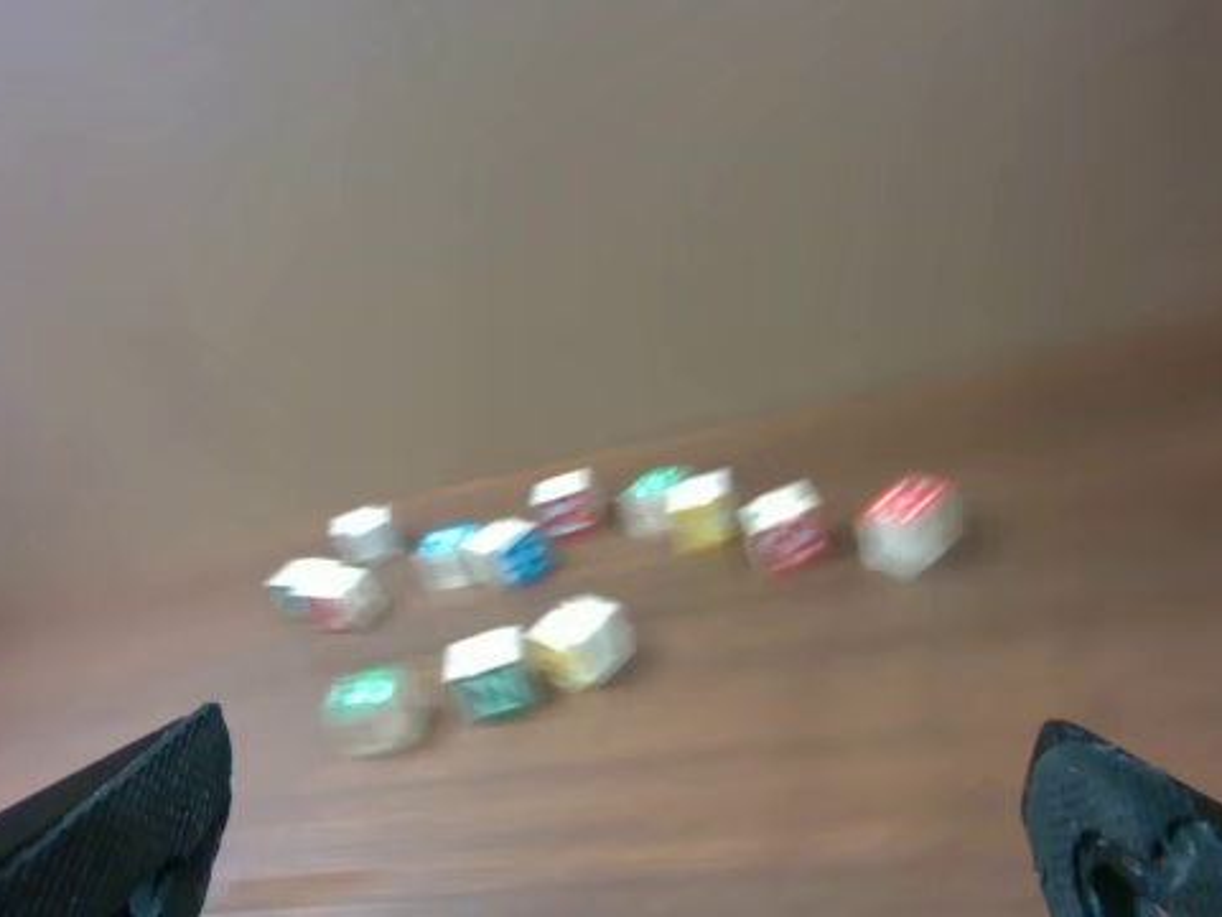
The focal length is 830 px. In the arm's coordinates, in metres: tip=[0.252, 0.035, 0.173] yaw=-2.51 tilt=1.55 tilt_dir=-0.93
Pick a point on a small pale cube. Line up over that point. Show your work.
Small pale cube: pixel (910, 523)
Spot straight below the gripper: below the image
Error right in the image ≈ 0.085 m
Error up in the image ≈ 0.270 m
Image right, in the arm's axes = (cos(yaw), sin(yaw)) = (cos(-2.51), sin(-2.51)) = (-0.807, -0.590)
Image up, in the arm's axes = (-sin(yaw), cos(yaw)) = (0.590, -0.807)
Move = error right · image right + error up · image up = 0.085 · (-0.807, -0.590) + 0.270 · (0.590, -0.807) = (0.091, -0.268) m
Goal = tip + move = (0.252, 0.035) + (0.091, -0.268) = (0.343, -0.233) m
Length of the move = √(0.091² + (-0.268)²) = 0.283 m
Lined up before moving (within 0.02 m)? 0.283 ≥ 0.02, so no
